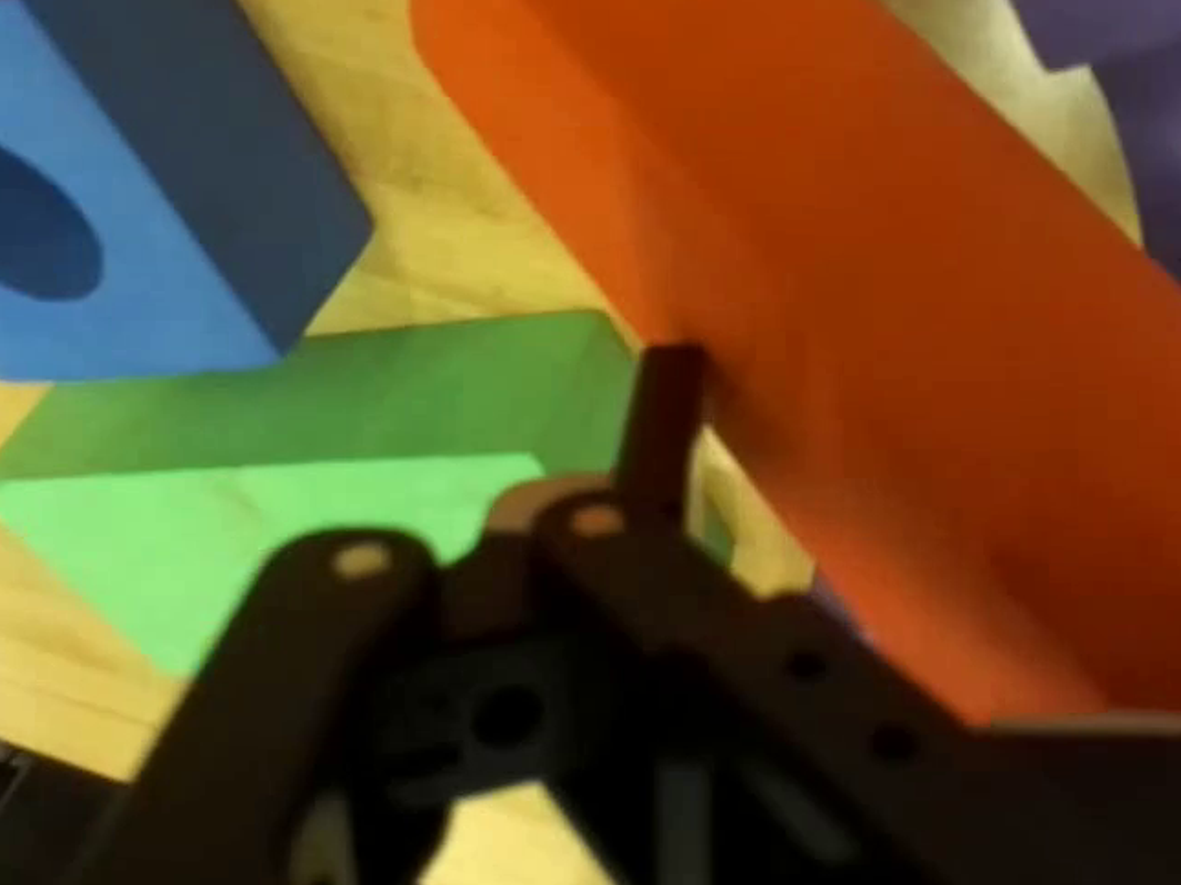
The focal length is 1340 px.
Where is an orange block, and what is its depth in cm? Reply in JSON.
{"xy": [1099, 539], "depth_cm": 11.9}
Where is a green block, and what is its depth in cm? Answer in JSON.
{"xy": [163, 475], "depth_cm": 27.5}
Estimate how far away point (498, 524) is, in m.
0.124
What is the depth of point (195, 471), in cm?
27.1
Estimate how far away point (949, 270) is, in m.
0.134
